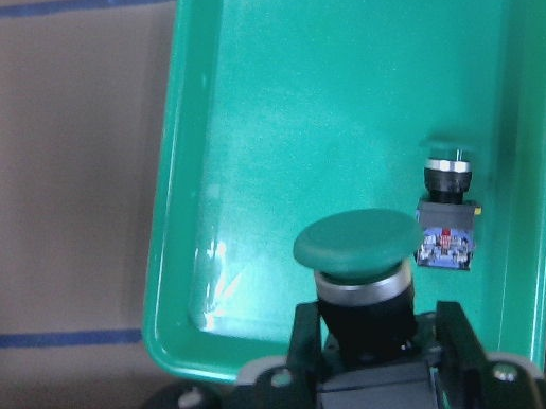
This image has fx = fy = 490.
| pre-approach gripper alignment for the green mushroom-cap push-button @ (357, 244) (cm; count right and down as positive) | [-1, -3] |
